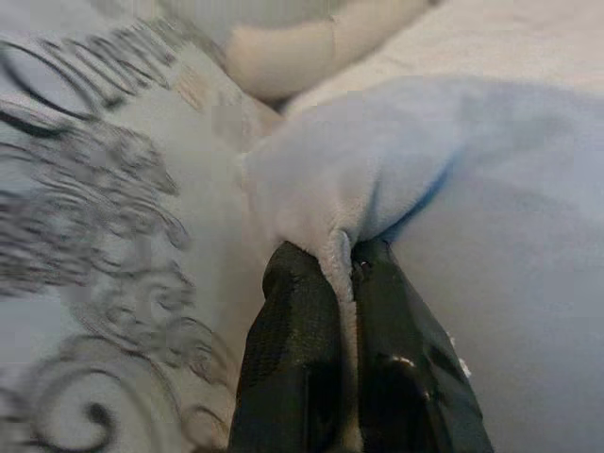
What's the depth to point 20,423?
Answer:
Somewhere near 97 mm.
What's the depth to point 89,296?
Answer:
Somewhere near 137 mm.
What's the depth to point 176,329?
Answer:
Somewhere near 159 mm.
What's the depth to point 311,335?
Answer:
Somewhere near 62 mm.
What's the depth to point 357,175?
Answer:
Somewhere near 92 mm.
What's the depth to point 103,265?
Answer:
Somewhere near 151 mm.
